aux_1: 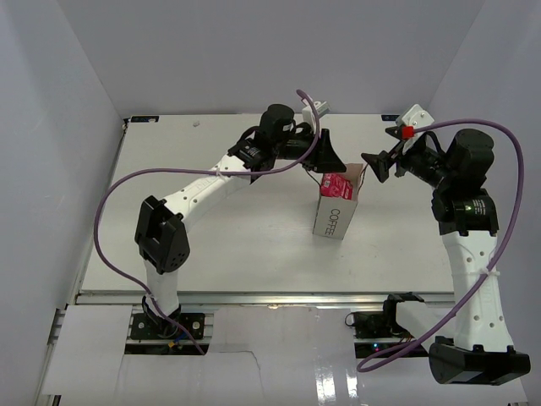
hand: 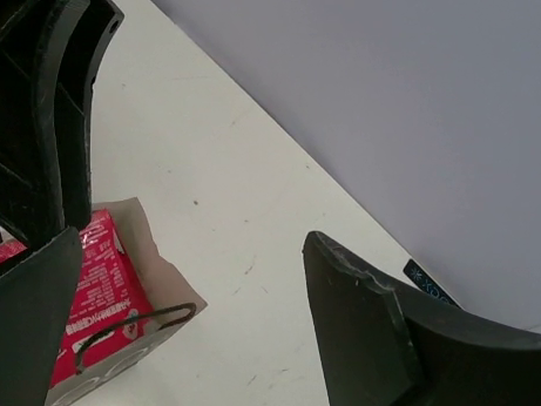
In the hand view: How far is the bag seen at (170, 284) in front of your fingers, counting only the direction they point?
The bag seen at (170, 284) is 3.0 inches ahead.
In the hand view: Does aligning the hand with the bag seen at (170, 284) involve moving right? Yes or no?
no
